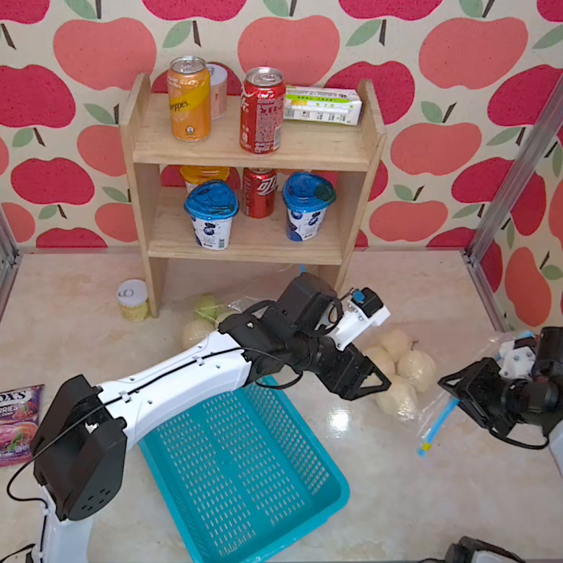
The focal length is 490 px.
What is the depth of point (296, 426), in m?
0.84
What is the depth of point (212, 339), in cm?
59.0
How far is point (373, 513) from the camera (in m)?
0.84
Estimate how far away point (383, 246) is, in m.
1.27
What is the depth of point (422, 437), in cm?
77.9
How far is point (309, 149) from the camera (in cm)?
78.1
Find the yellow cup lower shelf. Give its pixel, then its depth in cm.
(193, 175), 92.5 cm
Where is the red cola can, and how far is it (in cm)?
(262, 114), 70.9 cm
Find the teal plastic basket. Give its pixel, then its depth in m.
(245, 479), 0.879 m
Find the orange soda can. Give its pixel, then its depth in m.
(189, 119), 0.757 m
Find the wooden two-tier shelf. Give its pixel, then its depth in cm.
(351, 151), 77.9 cm
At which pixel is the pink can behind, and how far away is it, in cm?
(217, 111), 82.9 cm
